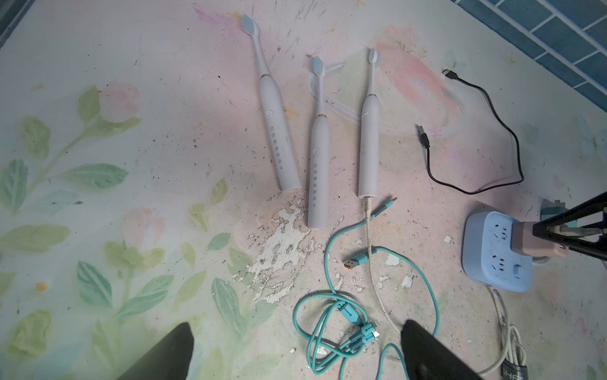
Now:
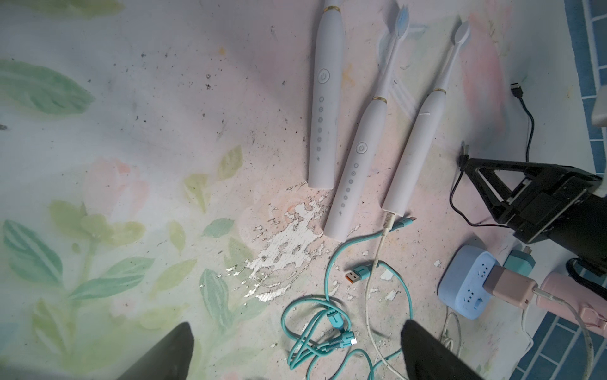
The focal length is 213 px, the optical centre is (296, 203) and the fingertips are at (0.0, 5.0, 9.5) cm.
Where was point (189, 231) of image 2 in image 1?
[197, 248]
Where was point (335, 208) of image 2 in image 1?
[310, 204]
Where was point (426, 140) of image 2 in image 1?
[373, 131]
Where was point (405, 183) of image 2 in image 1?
[368, 168]
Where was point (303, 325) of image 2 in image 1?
[318, 325]
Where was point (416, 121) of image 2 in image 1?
[361, 123]
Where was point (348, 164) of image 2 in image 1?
[311, 168]
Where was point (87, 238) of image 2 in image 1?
[127, 265]
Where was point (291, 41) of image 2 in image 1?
[244, 104]
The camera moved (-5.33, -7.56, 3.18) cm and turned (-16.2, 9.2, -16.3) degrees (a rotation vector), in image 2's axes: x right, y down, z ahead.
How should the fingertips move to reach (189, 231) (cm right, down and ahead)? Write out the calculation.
In image 1: (197, 248)
Lens distortion: small
Without the rotation = (197, 248) rotated by (16.2, -9.2, 16.3) degrees = (151, 152)
Shift in y = 152 - 231 = -79 px
Pixels from centre = 152 - 203 = -51 px
Depth = (focal length · move down - pixels from centre · move ahead) / shift = (213 · (-7.56) - (-51) · 3.18) / (-79) = (-1610.28 - (-162.18)) / (-79) = -1448.1 / (-79) = 18.3 cm
Right of the camera = (x - centre x) · depth / focal length = (189 - 296) · 18.3 / 213 = -9.2 cm
Down from the camera = (y - centre y) · depth / focal length = (231 - 203) · 18.3 / 213 = 2.4 cm
Offset = (right, down, depth) - fingertips = (-9.2, 2.4, 18.3) - (0.0, 5.0, 9.5) = (-9.2, -2.6, 8.8) cm
Is that point where the fingertips would close? no
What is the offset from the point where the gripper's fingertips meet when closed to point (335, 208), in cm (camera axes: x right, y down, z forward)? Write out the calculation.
In image 1: (310, 204)
Lens distortion: small
Without the rotation = (310, 204) rotated by (16.2, -9.2, 16.3) degrees = (284, 142)
Shift in y = 142 - 208 = -66 px
Pixels from centre = 142 - 203 = -61 px
Depth = (focal length · move down - pixels from centre · move ahead) / shift = (213 · (-7.56) - (-61) · 3.18) / (-66) = (-1610.28 - (-193.98)) / (-66) = -1416.3 / (-66) = 21.5 cm
Right of the camera = (x - centre x) · depth / focal length = (335 - 296) · 21.5 / 213 = 3.9 cm
Down from the camera = (y - centre y) · depth / focal length = (208 - 203) · 21.5 / 213 = 0.5 cm
Offset = (right, down, depth) - fingertips = (3.9, 0.5, 21.5) - (0.0, 5.0, 9.5) = (3.9, -4.5, 12.0) cm
Is that point where the fingertips would close? no
